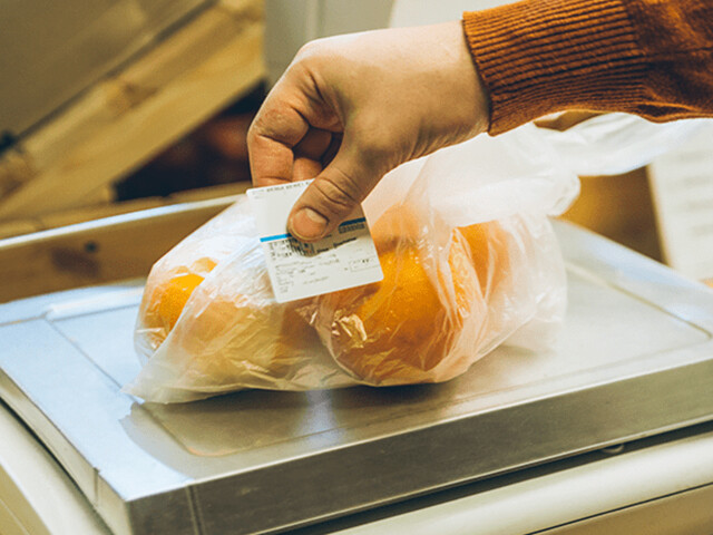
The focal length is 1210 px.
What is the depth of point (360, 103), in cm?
66.6
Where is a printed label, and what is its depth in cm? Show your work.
Pixel: (315, 256)
Opposite edges: (247, 196), (369, 283)
Apparent size = sqrt((369 - 247)^2 + (283 - 196)^2) = 150 px
Real size: about 8.5 cm
Distance from the camera = focal length * real size / apparent size = 1210 * 8.5 / 150 = 68.6 cm
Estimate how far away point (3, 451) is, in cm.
73.7
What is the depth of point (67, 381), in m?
0.769
